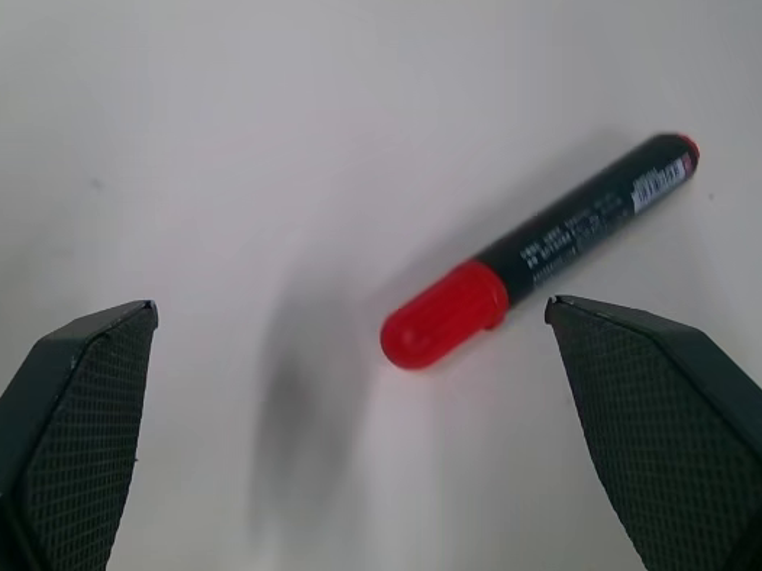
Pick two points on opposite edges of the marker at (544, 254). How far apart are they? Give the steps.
Physical span ≈ 1.5 cm
Edge pixels: (523, 223), (556, 272)
Apparent span = √((556 - 523)² + (272 - 223)²) = 59 px
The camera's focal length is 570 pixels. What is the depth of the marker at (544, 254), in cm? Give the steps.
Distance from the camera = focal length × physical span / apparent span = 570 × 1.5 / 59 = 14.5 cm
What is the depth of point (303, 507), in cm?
12.3
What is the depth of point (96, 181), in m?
0.164
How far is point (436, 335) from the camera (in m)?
0.129
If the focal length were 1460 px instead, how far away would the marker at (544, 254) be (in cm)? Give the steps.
Distance from the camera = focal length × physical span / apparent span = 1460 × 1.5 / 59 = 37.1 cm
